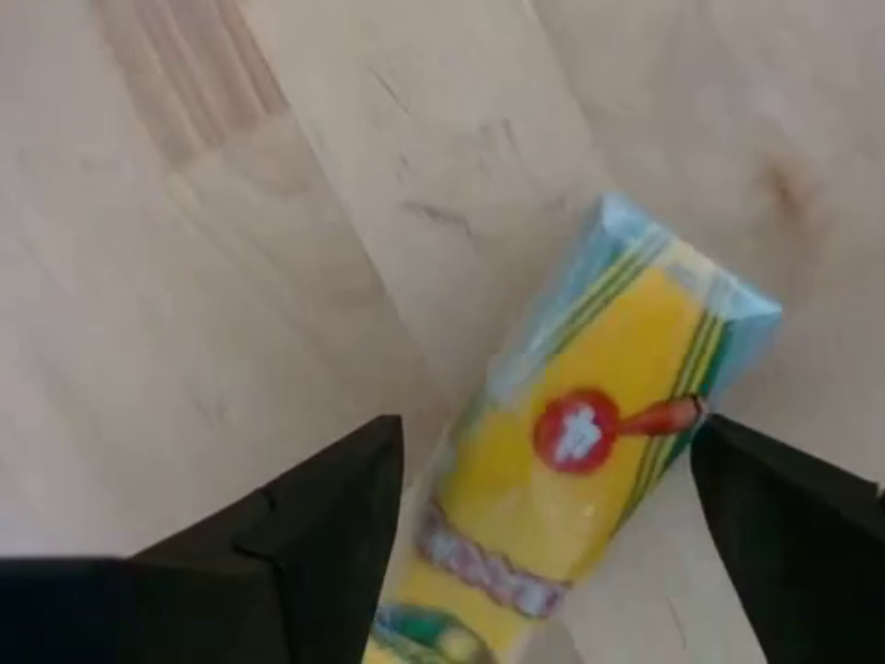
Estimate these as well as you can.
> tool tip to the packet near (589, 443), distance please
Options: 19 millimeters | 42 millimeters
19 millimeters
